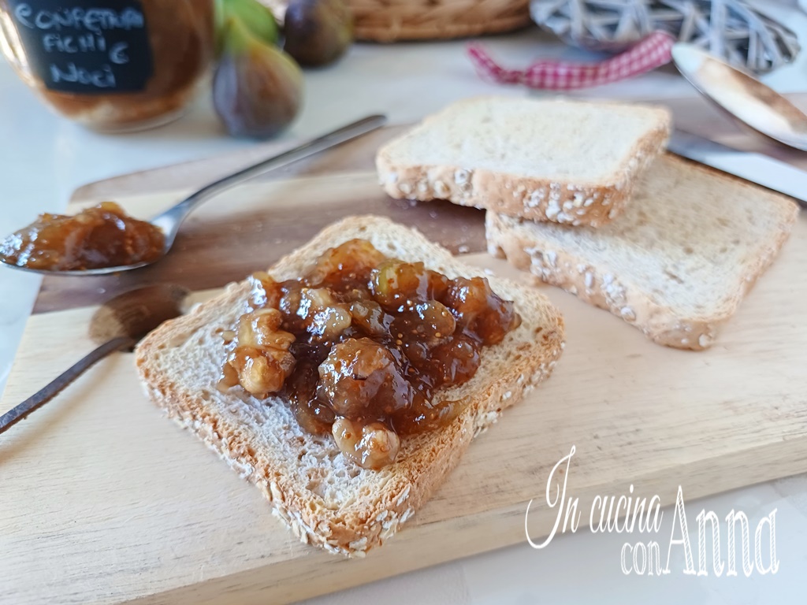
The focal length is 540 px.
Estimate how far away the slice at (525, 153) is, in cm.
23.0
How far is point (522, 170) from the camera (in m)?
0.223
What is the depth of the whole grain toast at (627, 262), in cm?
21.1
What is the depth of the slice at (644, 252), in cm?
21.1
